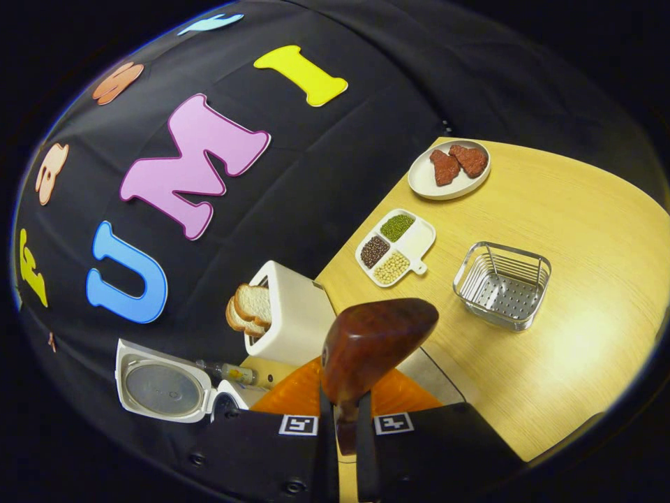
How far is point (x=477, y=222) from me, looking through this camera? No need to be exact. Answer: Its depth is about 34 cm.
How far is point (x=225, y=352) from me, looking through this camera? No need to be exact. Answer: Its depth is about 66 cm.
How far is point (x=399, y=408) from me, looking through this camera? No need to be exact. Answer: Its depth is about 7 cm.
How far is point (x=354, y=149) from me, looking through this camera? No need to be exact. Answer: Its depth is about 60 cm.
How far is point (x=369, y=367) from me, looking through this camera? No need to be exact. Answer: Its depth is about 7 cm.
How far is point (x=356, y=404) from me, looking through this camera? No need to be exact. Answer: Its depth is about 8 cm.
